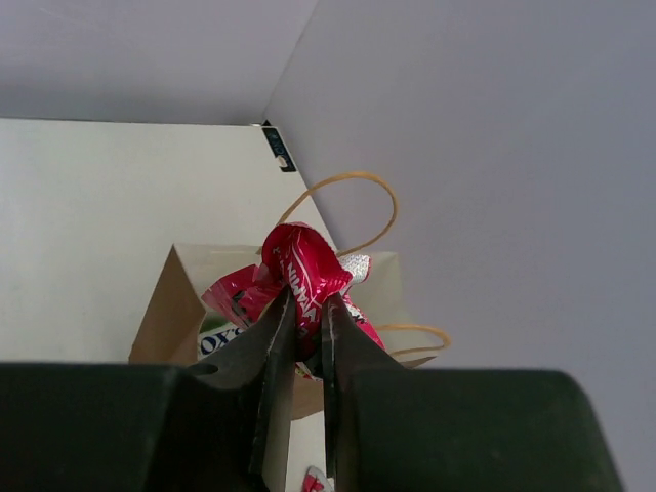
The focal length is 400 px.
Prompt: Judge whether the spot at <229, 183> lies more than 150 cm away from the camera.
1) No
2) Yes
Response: 1

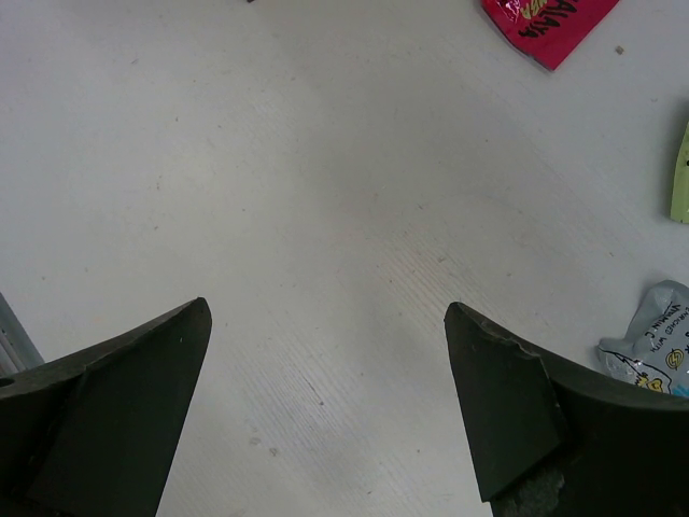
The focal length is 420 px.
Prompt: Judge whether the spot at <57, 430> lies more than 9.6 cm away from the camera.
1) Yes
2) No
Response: 2

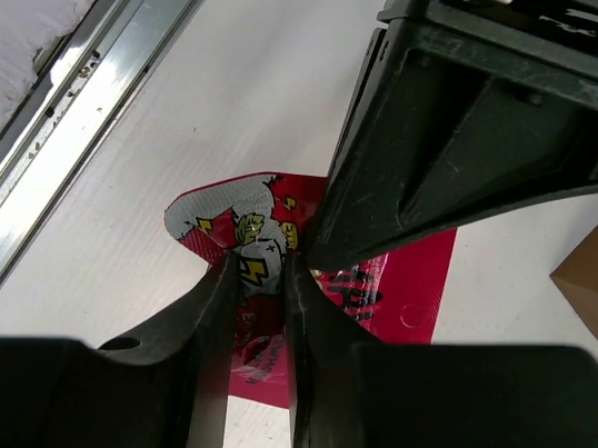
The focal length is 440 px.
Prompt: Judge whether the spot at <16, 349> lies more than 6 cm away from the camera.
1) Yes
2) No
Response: 2

